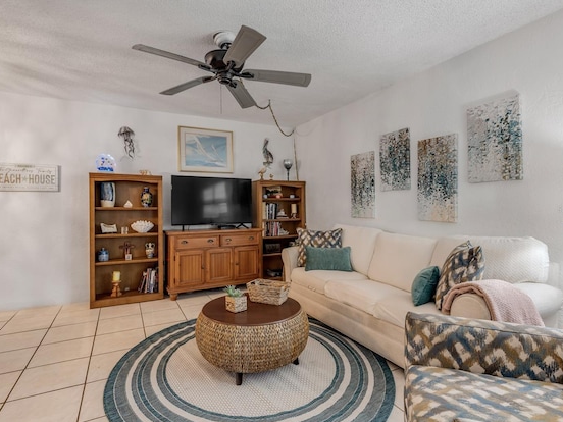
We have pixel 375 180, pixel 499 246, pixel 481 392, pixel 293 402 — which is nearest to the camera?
pixel 481 392

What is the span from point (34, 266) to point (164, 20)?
126 inches

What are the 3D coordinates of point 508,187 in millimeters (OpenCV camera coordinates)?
(1758, -187, 2393)

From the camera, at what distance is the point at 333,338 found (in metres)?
2.63

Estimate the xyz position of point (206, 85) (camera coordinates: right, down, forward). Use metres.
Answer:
(-0.81, -1.35, 3.12)

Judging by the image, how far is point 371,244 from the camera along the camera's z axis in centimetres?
316

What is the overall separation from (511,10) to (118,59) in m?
3.05

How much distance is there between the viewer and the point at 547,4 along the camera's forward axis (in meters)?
2.04

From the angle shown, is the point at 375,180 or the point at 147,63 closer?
the point at 147,63

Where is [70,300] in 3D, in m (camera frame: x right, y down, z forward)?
(-2.62, 1.11, 3.55)

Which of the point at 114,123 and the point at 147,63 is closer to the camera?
the point at 147,63

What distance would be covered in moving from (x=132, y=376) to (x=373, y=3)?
2.98 metres

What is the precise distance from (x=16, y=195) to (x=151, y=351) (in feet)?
8.46

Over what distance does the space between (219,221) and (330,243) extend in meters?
1.60

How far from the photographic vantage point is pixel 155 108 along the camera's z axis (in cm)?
386

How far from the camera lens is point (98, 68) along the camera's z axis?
2713mm

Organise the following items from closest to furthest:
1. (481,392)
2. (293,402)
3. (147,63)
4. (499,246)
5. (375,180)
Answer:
(481,392) < (293,402) < (499,246) < (147,63) < (375,180)

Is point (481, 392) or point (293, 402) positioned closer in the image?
point (481, 392)

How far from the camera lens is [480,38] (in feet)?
7.93

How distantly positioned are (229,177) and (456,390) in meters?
3.73

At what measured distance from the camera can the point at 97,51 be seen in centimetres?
241

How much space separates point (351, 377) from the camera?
6.74ft

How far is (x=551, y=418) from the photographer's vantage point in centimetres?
99
